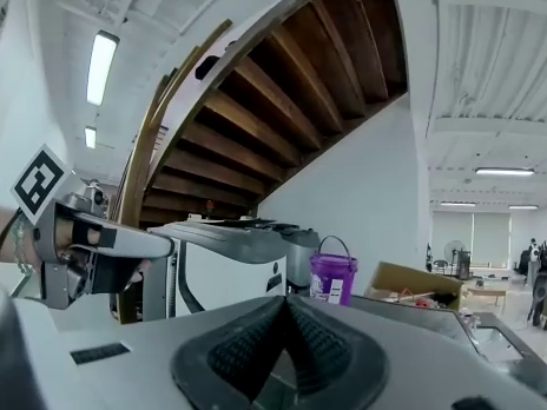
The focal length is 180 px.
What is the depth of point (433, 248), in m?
4.47
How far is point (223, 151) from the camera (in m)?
1.32
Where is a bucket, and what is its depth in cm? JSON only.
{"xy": [334, 273], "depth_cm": 53.2}
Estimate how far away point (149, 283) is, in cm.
69.7
